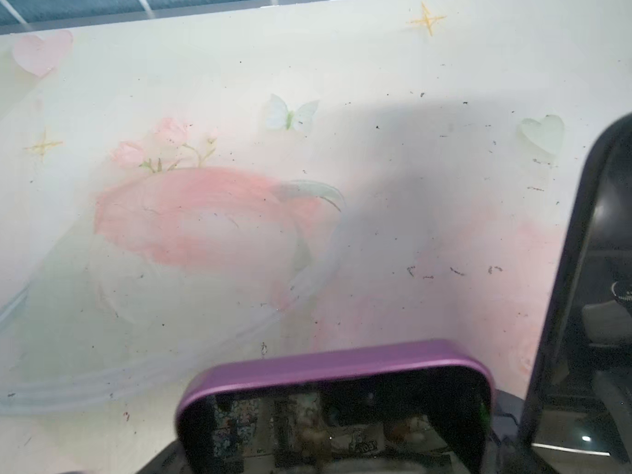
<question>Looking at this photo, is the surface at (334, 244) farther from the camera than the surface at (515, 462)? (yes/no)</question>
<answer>yes</answer>
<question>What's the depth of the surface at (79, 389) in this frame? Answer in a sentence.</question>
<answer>The scene depth at the surface at (79, 389) is 20.2 cm.</answer>
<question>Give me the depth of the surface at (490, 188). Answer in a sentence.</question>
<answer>The camera sees the surface at (490, 188) at a depth of 22.1 cm.</answer>
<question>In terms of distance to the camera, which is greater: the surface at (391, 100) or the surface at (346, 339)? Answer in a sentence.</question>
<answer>Comparing the surface at (391, 100) with the surface at (346, 339), the object at greater depth is the surface at (391, 100).</answer>
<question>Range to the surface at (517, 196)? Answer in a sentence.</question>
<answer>The surface at (517, 196) appears at a camera distance of 21.7 cm.</answer>
